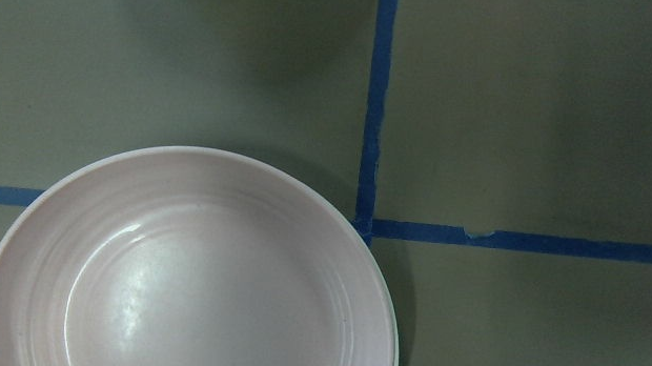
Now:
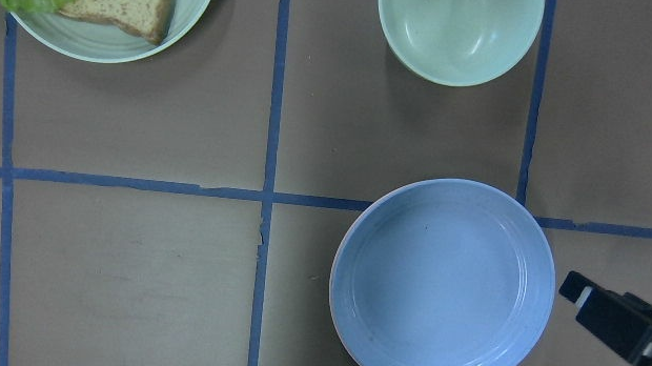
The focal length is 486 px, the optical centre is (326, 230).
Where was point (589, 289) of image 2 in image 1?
on the gripper
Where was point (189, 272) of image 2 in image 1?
out of view
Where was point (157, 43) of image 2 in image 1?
out of view
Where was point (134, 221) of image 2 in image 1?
out of view
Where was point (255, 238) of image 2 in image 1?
out of view
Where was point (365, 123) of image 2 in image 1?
[87, 62]
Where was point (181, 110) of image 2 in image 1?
out of view
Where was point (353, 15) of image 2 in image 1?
out of view
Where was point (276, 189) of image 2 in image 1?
out of view
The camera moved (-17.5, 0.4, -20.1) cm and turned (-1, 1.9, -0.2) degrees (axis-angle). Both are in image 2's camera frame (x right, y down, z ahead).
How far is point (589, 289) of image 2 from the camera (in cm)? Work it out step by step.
Same point in image 1: it moves with the camera, so can't triangulate
Estimated depth ≈ 34.5 cm
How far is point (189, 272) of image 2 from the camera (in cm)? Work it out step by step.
Same point in image 1: out of view, so can't triangulate
Estimated depth ≈ 47.0 cm
